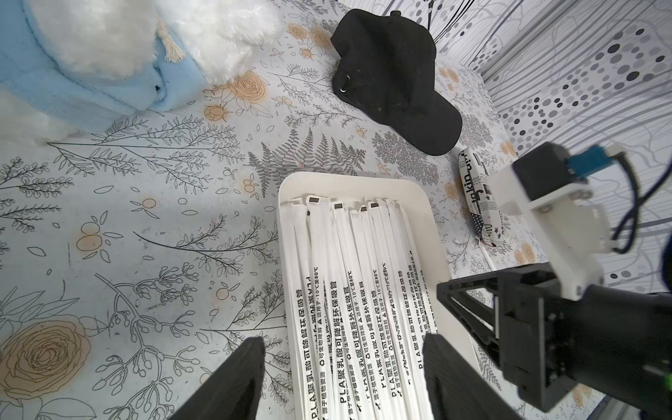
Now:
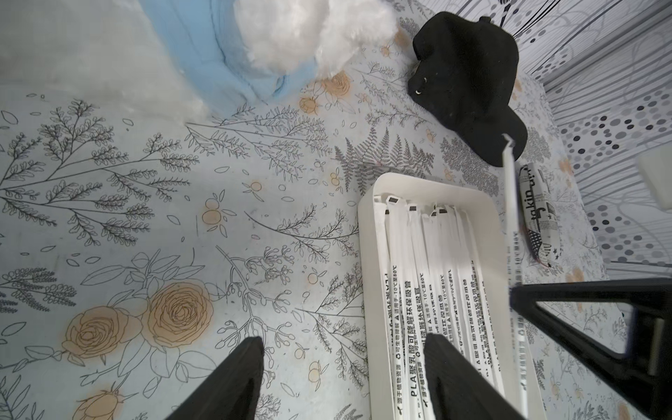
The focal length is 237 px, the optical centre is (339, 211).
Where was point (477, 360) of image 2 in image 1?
[416, 352]
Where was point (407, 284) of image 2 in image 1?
[333, 284]
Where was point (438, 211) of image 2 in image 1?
[369, 205]
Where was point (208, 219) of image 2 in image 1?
[84, 246]
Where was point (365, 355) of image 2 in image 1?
[289, 367]
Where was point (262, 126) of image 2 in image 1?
[157, 139]
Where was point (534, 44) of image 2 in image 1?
[464, 37]
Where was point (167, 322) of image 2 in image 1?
[25, 370]
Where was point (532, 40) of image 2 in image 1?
[462, 33]
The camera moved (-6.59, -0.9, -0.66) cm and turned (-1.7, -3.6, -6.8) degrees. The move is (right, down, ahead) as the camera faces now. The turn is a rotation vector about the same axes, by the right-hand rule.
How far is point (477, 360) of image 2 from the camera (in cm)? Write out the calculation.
Same point in image 1: (416, 352)
Lens distortion: small, but non-square pixels can throw off triangulation
Depth ≈ 24.9 cm
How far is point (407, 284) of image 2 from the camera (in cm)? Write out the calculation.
Same point in image 1: (333, 284)
Lens distortion: small
With the camera's turn undone = (333, 284) rotated by (1.7, 3.6, 6.8) degrees = (340, 276)
Disparity in x = 340 − 407 = -67 px
Pixels from centre = 340 − 339 = 1 px
Depth = (focal length × move right − pixels from centre × move ahead) ÷ disparity = (237 × (-6.59) − 1 × (-0.66)) ÷ (-67) = (-1561.83 − (-0.66)) ÷ (-67) = -1561.17 ÷ (-67) = 23.3 cm
